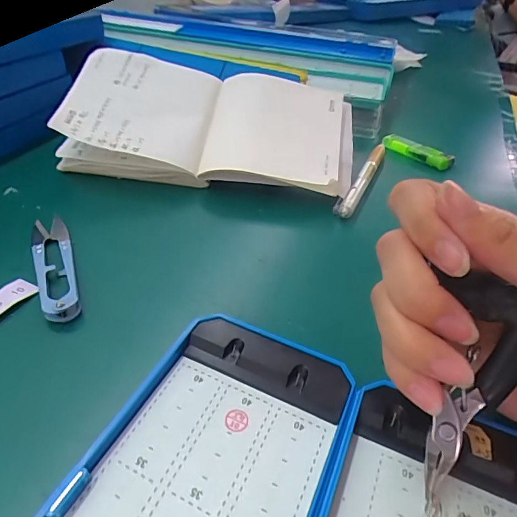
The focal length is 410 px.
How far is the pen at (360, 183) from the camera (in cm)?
35.5
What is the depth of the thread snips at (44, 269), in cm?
25.3
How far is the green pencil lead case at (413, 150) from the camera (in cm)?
38.7
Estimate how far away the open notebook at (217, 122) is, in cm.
36.2
